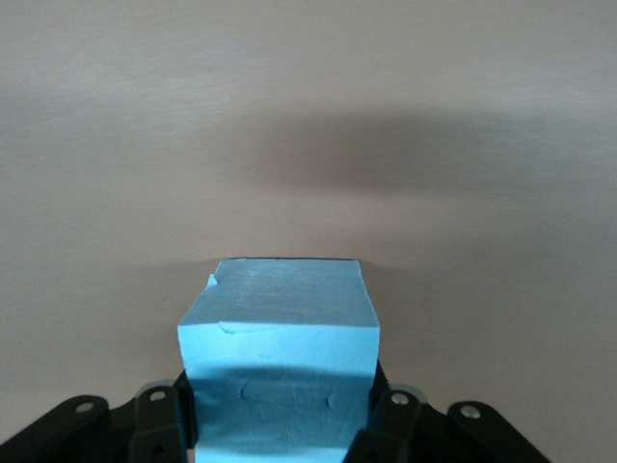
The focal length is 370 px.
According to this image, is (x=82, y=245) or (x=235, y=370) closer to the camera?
(x=235, y=370)

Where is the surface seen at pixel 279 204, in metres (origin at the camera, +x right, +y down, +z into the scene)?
(-0.014, -0.013, 0.159)

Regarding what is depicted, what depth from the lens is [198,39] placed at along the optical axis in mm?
141

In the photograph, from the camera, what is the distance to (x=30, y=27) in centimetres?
14.0

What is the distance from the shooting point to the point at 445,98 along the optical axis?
148 mm

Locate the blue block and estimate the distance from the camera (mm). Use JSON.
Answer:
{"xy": [281, 329], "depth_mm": 114}

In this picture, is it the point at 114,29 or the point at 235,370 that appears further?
the point at 114,29

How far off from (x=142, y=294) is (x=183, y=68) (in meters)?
0.099

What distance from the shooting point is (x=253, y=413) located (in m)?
0.123

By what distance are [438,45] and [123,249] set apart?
0.508ft

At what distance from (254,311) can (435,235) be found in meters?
0.087

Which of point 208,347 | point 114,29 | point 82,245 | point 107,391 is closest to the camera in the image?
point 208,347

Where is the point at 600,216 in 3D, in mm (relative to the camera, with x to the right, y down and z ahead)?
(126, -8, 161)

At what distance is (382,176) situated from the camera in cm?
15.6

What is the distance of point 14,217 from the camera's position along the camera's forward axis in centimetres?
16.0

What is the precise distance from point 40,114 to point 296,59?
105 mm

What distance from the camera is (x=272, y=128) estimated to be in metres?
0.151

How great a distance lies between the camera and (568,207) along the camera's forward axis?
0.160 metres
